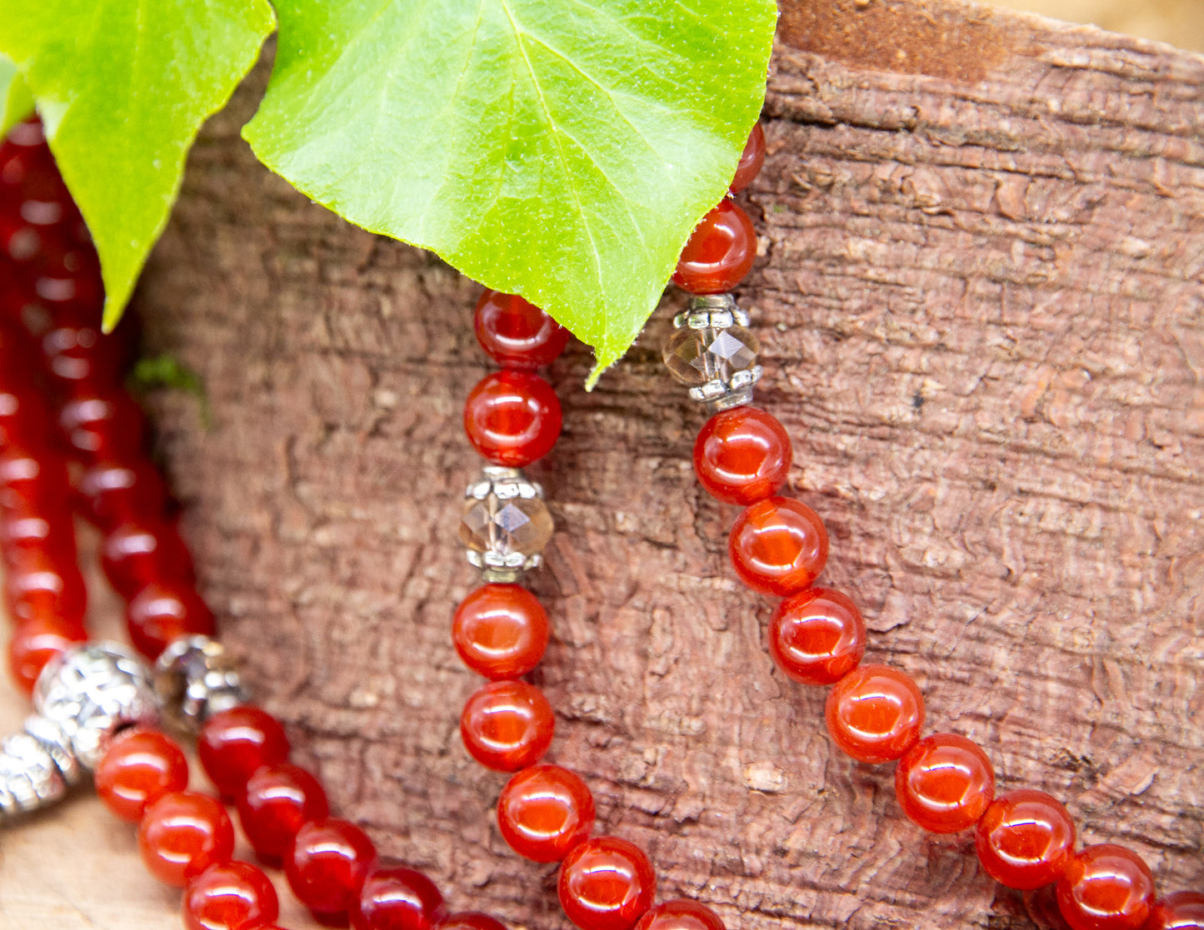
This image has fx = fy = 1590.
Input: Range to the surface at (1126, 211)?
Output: about 12.7 cm
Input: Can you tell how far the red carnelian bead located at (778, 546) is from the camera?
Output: about 12.7 cm
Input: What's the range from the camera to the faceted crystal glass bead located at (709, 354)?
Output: about 12.8 cm
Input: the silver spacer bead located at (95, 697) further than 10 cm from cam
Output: yes
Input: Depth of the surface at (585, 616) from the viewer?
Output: about 13.6 cm
